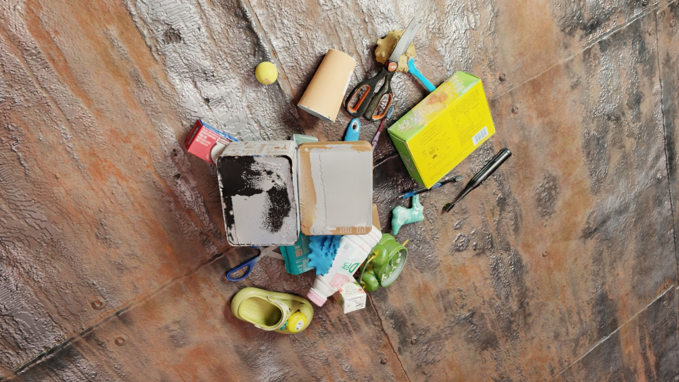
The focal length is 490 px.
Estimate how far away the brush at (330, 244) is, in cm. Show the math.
Edge pixels: (360, 123), (311, 268)
Actual size across the view ≈ 30.5 cm
Size in the image = √((360 - 311)² + (268 - 123)²) = 153 px
Depth = focal length × actual size / size in the image = 490 × 30.5 / 153 = 97.7 cm
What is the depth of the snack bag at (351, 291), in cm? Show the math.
Edge pixels: (332, 296), (366, 295)
Actual size across the view ≈ 8.0 cm
Size in the image = √((366 - 332)² + (296 - 295)²) = 34 px
Depth = focal length × actual size / size in the image = 490 × 8.0 / 34 = 115.3 cm
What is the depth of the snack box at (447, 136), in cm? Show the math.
Edge pixels: (402, 161), (484, 91)
Actual size across the view ≈ 23.1 cm
Size in the image = √((484 - 402)² + (161 - 91)²) = 108 px
Depth = focal length × actual size / size in the image = 490 × 23.1 / 108 = 104.8 cm
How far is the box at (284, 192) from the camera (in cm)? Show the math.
Edge pixels: (219, 190), (373, 190)
Actual size across the view ≈ 27.0 cm
Size in the image = 373 - 219 = 154 px
Depth = focal length × actual size / size in the image = 490 × 27.0 / 154 = 85.9 cm
